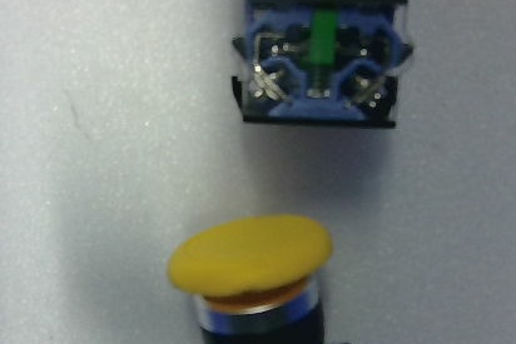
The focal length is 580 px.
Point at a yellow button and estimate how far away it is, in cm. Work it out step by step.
Position in the image: (256, 253)
Endpoints: (168, 267), (331, 243)
Span in the image = √((331 - 168)² + (267 - 243)²) = 165 px
Actual span ≈ 3.9 cm
Distance from the camera = focal length · actual span / span in the image = 580 · 3.9 / 165 = 13.7 cm
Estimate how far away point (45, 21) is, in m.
0.148
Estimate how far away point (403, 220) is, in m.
0.156
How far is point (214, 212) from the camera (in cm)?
15.7
